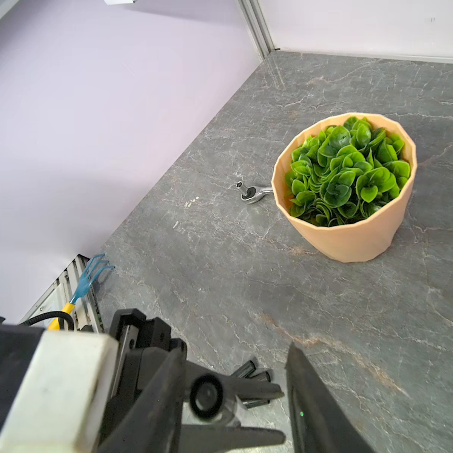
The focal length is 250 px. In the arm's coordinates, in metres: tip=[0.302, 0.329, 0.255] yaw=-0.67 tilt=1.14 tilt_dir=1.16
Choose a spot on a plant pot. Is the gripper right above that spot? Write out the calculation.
Plant pot: pixel (358, 241)
Going straight down, the gripper lands at: (343, 391)
Offset right in the image: about 0.054 m
Offset up in the image: about 0.112 m
Image right, in the arm's axes = (cos(yaw), sin(yaw)) = (cos(-0.67), sin(-0.67)) = (0.784, -0.621)
Image up, in the arm's axes = (-sin(yaw), cos(yaw)) = (0.621, 0.784)
Move = offset right * image right + offset up * image up = 0.054 * (0.784, -0.621) + 0.112 * (0.621, 0.784) = (0.112, 0.054) m
New position = tip + move = (0.302, 0.329) + (0.112, 0.054) = (0.414, 0.383) m
Length of the move = sqrt(0.112^2 + 0.054^2) = 0.124 m
Lined up (within 0.02 m)? 0.124 >= 0.02, so no
